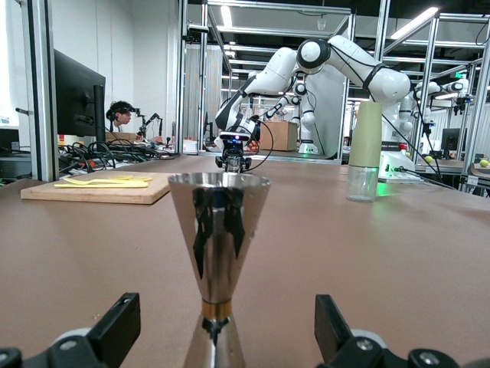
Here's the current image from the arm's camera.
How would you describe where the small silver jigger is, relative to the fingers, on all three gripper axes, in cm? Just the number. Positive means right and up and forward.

[-0.1, 5.9, -4.3]

